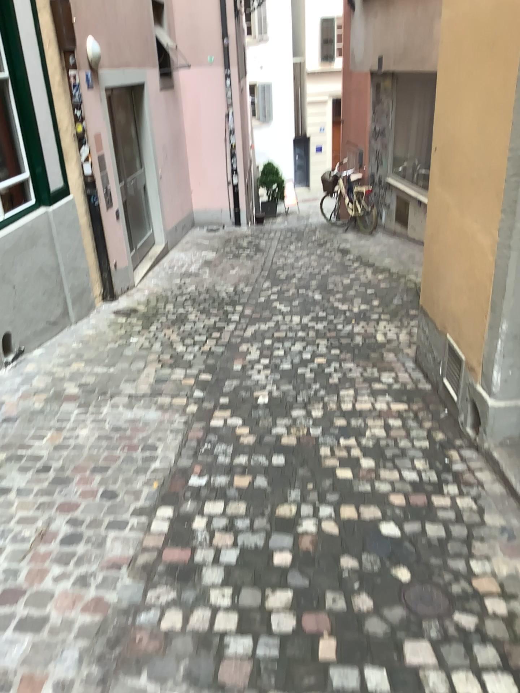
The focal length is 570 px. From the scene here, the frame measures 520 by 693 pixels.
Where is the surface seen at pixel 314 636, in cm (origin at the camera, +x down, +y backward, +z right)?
(97, -188, 18)

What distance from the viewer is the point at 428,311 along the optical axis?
3.82 meters

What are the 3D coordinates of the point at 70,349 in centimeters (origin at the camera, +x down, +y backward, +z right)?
(8, -431, -141)

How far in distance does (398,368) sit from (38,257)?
2.92 m

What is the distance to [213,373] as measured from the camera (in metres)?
3.85

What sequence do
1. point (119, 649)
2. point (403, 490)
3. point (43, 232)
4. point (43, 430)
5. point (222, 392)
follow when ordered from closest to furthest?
point (119, 649)
point (403, 490)
point (43, 430)
point (222, 392)
point (43, 232)

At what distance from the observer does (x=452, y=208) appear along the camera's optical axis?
10.3 ft

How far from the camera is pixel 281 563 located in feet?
7.16

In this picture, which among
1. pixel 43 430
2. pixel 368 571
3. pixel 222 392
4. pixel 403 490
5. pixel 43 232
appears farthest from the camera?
pixel 43 232

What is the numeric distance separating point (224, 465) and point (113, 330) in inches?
91.8

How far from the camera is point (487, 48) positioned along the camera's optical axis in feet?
8.32

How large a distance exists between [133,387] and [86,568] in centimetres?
163

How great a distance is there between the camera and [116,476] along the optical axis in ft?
8.96

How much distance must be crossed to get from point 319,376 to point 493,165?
5.64 ft

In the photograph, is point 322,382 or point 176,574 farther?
point 322,382

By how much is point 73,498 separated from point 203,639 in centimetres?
98

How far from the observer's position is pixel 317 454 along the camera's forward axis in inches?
114

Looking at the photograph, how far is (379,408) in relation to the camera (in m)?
3.35

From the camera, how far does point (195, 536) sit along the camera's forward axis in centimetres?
233

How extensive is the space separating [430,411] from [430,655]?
167cm

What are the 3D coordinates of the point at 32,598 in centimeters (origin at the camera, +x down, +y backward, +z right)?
(91, -201, -79)

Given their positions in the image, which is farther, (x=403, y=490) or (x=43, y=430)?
(x=43, y=430)
